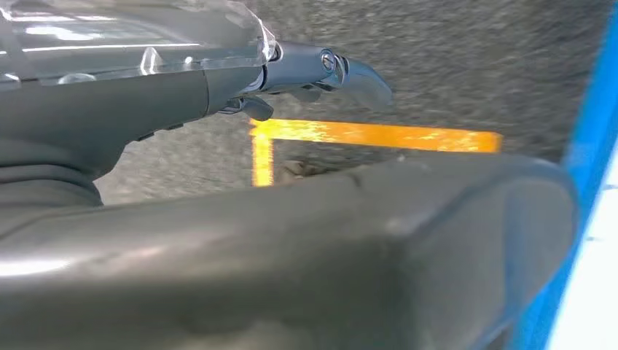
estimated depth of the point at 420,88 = 380 millimeters
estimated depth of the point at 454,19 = 348 millimeters
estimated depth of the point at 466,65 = 356 millimeters
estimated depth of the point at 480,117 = 363 millimeters
